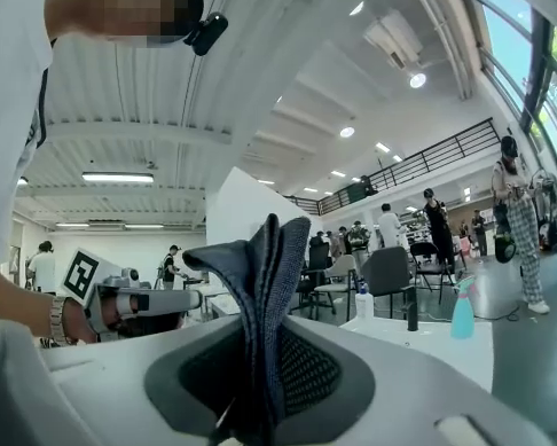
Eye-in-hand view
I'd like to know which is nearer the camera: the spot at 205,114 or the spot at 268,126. the spot at 205,114
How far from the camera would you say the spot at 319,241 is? 2.74 m
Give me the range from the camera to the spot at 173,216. 4.90 m
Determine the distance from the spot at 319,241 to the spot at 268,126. 5.64 m
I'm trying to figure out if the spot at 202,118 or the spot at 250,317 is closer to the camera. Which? the spot at 250,317
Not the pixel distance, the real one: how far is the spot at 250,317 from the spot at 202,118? 2.50 m
